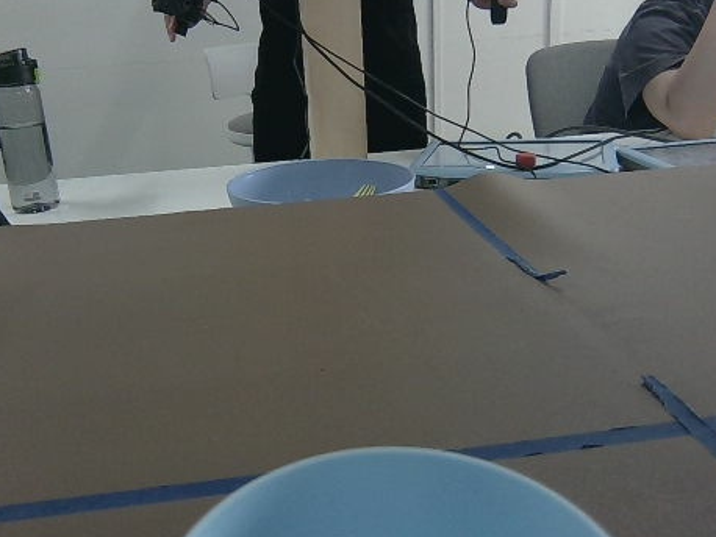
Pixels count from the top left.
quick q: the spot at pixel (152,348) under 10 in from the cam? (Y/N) N.
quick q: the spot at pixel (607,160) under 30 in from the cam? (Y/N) N.
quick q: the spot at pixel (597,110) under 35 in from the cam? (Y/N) N.
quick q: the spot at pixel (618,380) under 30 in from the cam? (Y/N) Y.
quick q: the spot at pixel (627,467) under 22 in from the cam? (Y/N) Y.
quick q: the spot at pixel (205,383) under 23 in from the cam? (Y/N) Y.
